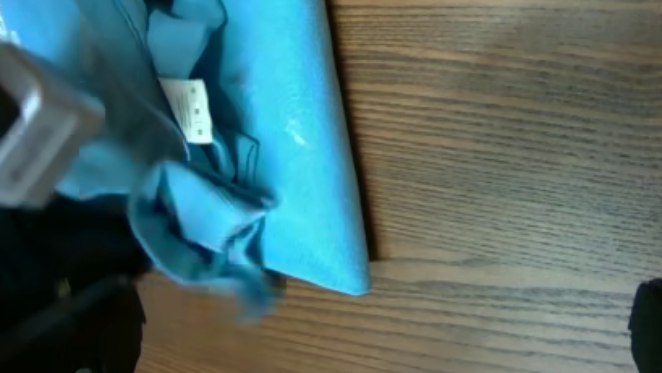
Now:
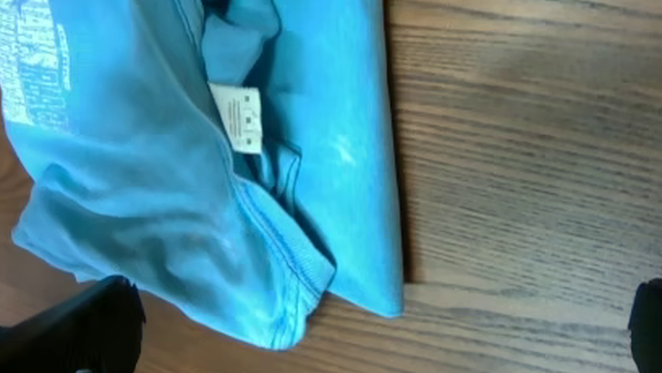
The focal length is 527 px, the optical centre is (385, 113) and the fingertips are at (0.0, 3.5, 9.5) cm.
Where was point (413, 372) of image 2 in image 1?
[389, 347]
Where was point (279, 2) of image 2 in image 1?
out of view
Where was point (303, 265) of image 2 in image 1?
[268, 251]
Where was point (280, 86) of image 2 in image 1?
[231, 76]
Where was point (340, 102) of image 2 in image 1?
[287, 87]
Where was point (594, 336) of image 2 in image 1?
[556, 298]
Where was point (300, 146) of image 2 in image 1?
[256, 134]
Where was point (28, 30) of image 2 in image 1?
out of view
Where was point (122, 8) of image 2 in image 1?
[65, 10]
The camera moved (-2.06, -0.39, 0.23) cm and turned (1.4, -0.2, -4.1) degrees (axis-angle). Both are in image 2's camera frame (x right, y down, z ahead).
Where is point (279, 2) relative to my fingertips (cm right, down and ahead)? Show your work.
In image 1: out of view, so can't triangulate
Depth ≈ 22.5 cm
Right of the camera = (x - centre x) * depth / focal length = (279 - 385) * 22.5 / 527 = -4.5 cm
Down from the camera = (y - centre y) * depth / focal length = (2 - 113) * 22.5 / 527 = -4.7 cm
From the fingertips = (right, down, depth) - fingertips = (-4.5, -4.7, 22.5) - (0.0, 3.5, 9.5) = (-4.5, -8.2, 13.0) cm
Between the fingers? no
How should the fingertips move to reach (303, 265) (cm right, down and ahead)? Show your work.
In image 1: (268, 251)
Lens distortion: small
Corrected for the turn = (268, 251) rotated by (-1.4, 0.2, 4.1) degrees = (259, 256)
Shift in x = 259 - 303 = -44 px
Pixels from centre = 259 - 385 = -126 px
Depth = (focal length * move right - pixels from centre * move ahead) / shift = (527 * (-2.06) - (-126) * 0.23) / (-44) = (-1085.62 - (-28.98)) / (-44) = -1056.64 / (-44) = 24.0 cm
Right of the camera = (x - centre x) * depth / focal length = (303 - 385) * 24.0 / 527 = -3.7 cm
Down from the camera = (y - centre y) * depth / focal length = (265 - 113) * 24.0 / 527 = 6.9 cm
From the fingertips = (right, down, depth) - fingertips = (-3.7, 6.9, 24.0) - (0.0, 3.5, 9.5) = (-3.7, 3.4, 14.5) cm
Between the fingers? no
